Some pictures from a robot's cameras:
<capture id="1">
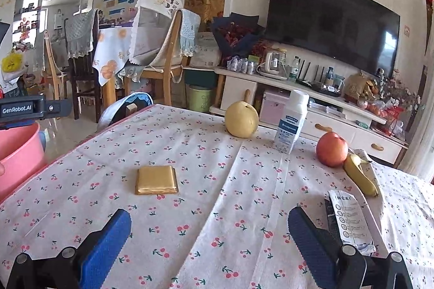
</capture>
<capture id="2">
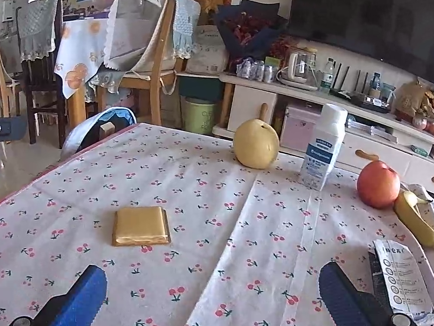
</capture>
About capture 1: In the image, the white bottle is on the right.
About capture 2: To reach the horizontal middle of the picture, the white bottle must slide left.
